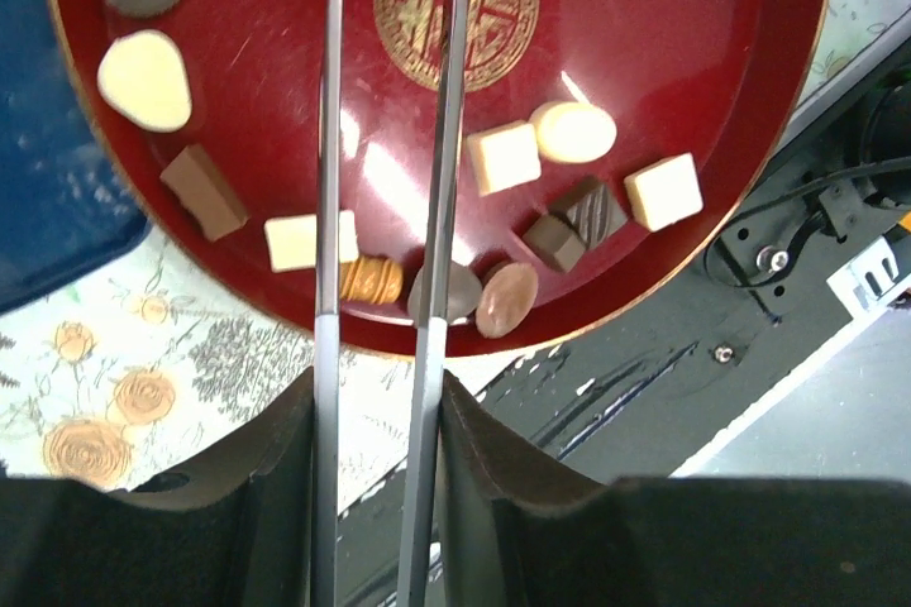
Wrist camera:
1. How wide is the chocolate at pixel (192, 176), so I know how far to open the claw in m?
The chocolate at pixel (192, 176): about 0.020 m.
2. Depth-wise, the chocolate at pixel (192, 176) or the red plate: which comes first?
Going with the chocolate.
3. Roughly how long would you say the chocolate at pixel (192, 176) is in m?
Roughly 0.035 m at its longest.
